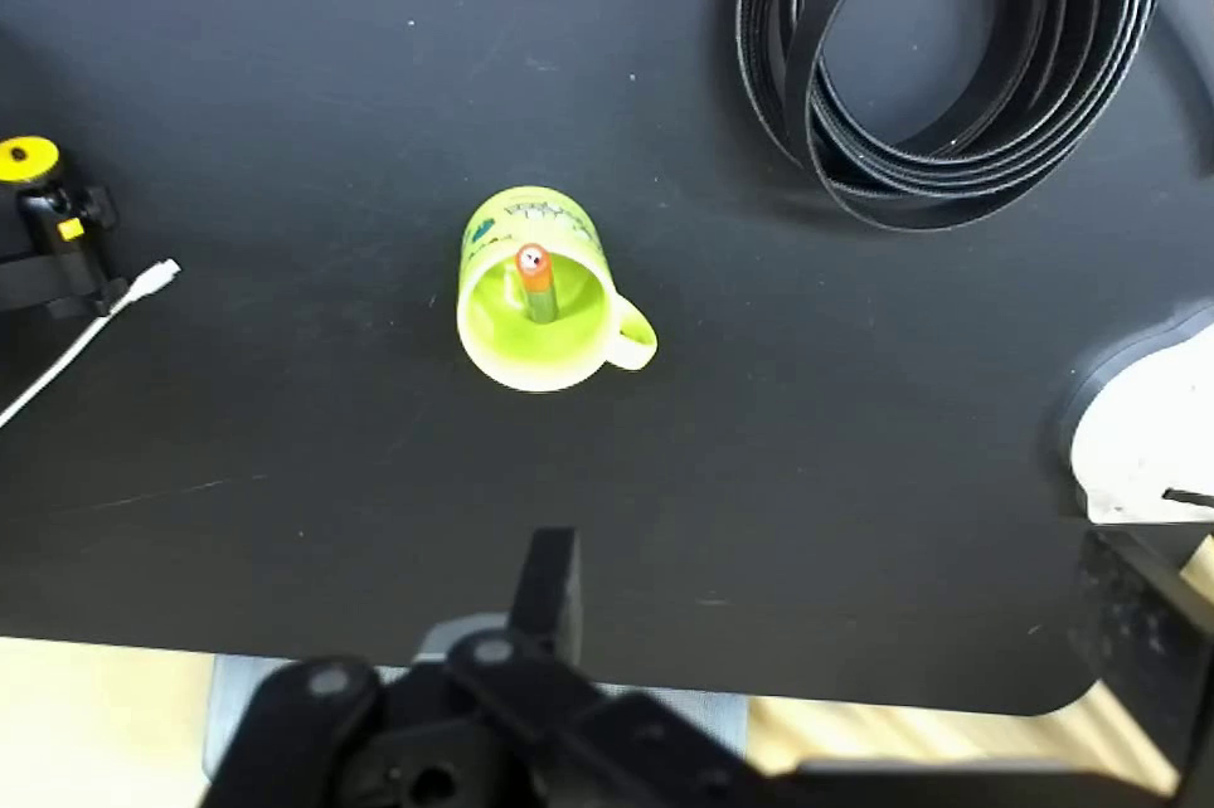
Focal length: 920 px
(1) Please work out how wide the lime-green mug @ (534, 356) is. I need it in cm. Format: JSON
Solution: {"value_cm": 9.0}
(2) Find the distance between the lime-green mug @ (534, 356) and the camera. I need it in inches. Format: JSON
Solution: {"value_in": 21.1}
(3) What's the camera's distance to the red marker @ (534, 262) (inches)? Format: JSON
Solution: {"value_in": 17.8}
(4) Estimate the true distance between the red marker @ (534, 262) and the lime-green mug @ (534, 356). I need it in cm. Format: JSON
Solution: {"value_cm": 9.2}
